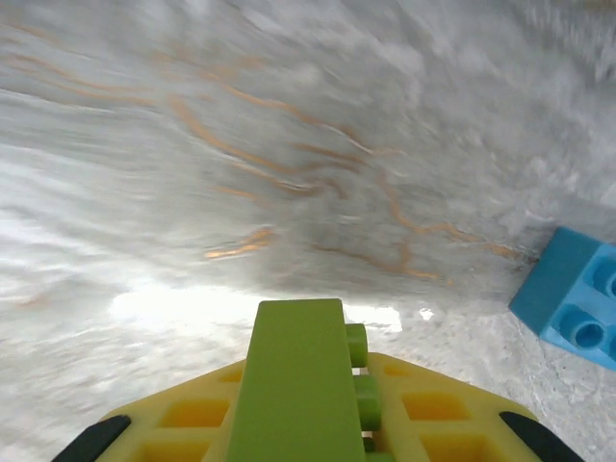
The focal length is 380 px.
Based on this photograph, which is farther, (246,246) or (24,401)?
(24,401)

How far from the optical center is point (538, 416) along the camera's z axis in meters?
0.13

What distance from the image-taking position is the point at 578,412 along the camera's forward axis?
132 mm

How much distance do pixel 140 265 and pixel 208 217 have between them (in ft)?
0.10

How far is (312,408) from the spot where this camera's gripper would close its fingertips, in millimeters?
34

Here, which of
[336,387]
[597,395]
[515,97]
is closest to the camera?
[336,387]

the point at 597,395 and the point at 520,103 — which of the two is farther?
the point at 597,395

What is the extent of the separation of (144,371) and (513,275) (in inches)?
5.22

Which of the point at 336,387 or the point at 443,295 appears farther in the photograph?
the point at 443,295

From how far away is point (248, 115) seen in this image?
112 millimetres

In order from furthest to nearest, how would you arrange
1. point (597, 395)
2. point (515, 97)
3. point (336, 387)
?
point (597, 395) → point (515, 97) → point (336, 387)

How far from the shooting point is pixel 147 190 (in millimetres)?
120

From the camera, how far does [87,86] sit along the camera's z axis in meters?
0.11

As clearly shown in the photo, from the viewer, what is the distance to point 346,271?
0.405 ft

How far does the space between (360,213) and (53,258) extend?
105 mm

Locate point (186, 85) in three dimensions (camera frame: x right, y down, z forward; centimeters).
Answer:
(-3.7, -4.4, 11.1)

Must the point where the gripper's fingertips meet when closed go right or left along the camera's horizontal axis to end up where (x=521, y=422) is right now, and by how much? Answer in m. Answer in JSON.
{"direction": "right", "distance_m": 0.033}

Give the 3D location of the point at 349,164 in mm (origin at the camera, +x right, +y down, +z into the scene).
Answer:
(12, -20, 115)

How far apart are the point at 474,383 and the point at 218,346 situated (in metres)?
0.09

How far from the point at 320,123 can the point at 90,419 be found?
14.0cm

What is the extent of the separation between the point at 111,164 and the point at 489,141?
11.7 cm

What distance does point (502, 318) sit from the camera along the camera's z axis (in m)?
0.12

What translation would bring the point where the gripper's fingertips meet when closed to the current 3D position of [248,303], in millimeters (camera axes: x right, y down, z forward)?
(-22, -11, 35)

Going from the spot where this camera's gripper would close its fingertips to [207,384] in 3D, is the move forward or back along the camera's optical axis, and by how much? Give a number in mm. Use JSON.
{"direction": "back", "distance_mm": 18}

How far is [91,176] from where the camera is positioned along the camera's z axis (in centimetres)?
11.9

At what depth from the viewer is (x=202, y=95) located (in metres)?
0.11

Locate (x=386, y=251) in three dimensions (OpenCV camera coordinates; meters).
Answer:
(0.025, 0.007, 0.121)
